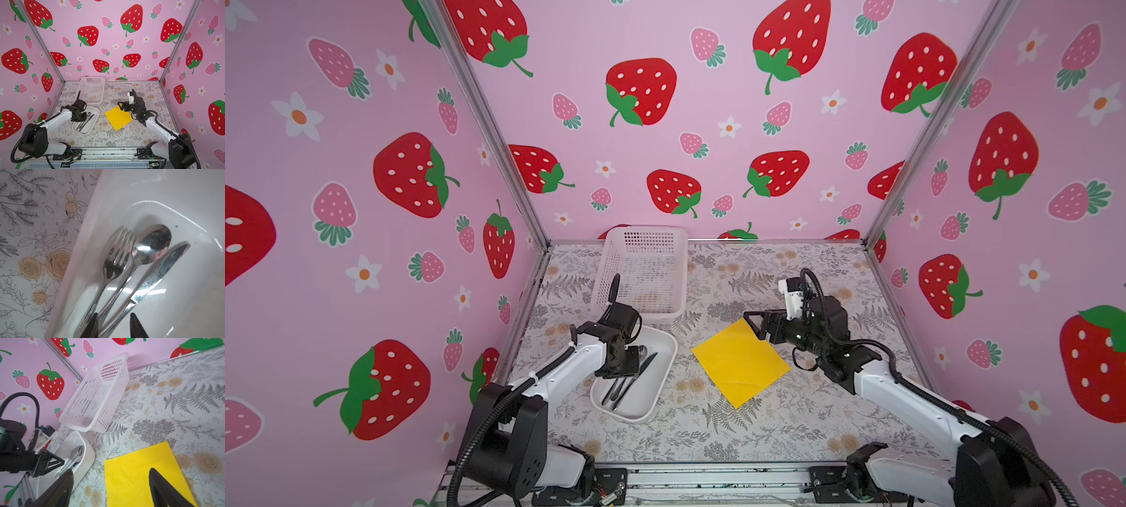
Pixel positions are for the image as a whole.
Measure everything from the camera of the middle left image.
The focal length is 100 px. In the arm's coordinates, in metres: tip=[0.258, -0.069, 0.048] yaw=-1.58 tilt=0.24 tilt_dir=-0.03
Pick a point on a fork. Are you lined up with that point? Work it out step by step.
Fork: pixel (115, 260)
Where the gripper would land: (113, 295)
Gap right in the image ≈ 0.003 m
Gap up in the image ≈ 0.046 m
Image right, in the arm's axes = (cos(yaw), sin(yaw)) = (cos(-1.58), sin(-1.58)) = (-0.009, -1.000)
Image up, in the arm's axes = (-sin(yaw), cos(yaw)) = (1.000, -0.009)
Move = gap right * image right + gap up * image up = 0.003 * (-0.009, -1.000) + 0.046 * (1.000, -0.009) = (0.046, -0.003) m
New position = tip + move = (0.258, -0.069) + (0.046, -0.003) = (0.304, -0.072) m
Length of the move = sqrt(0.046^2 + (-0.003)^2) = 0.046 m
Lined up (within 0.02 m)? 0.046 >= 0.02, so no
